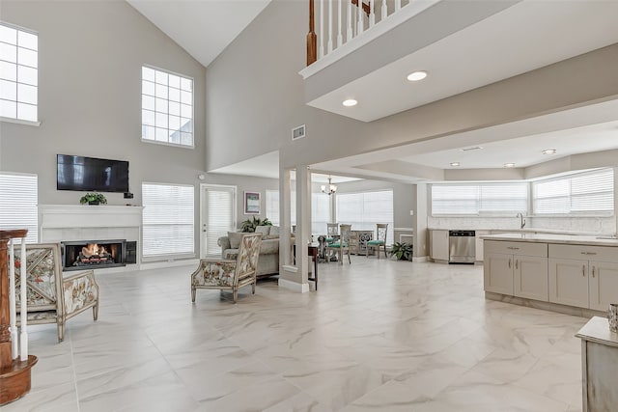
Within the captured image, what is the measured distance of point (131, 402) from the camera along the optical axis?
2137 mm

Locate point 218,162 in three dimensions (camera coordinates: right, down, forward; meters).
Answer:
(-2.28, -1.10, 8.15)

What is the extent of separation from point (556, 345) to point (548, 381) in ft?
2.84

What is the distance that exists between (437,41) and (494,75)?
33.5 inches

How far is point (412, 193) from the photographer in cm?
895

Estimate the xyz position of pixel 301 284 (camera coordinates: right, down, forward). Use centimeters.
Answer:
(-12, 126, 521)

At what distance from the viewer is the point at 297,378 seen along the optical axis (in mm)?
2432

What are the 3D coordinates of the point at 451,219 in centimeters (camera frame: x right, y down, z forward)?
(387, 37, 877)

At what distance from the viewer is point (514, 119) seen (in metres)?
2.79

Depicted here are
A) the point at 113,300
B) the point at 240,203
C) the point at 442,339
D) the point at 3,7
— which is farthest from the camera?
the point at 240,203

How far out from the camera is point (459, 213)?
8703mm

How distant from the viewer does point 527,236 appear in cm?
466

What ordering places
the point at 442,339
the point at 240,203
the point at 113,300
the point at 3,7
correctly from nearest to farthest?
the point at 442,339 < the point at 113,300 < the point at 3,7 < the point at 240,203

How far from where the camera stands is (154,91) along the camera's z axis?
8047mm

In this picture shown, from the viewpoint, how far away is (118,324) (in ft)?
12.2

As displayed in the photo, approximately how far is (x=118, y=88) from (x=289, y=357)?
740 centimetres

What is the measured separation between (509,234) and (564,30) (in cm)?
358

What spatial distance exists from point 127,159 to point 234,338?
595cm

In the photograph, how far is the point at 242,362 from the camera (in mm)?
2711

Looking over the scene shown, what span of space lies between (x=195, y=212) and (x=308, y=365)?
6769 millimetres

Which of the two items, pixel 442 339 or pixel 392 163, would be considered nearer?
pixel 442 339

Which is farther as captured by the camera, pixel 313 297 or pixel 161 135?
pixel 161 135

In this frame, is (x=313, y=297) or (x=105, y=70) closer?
(x=313, y=297)
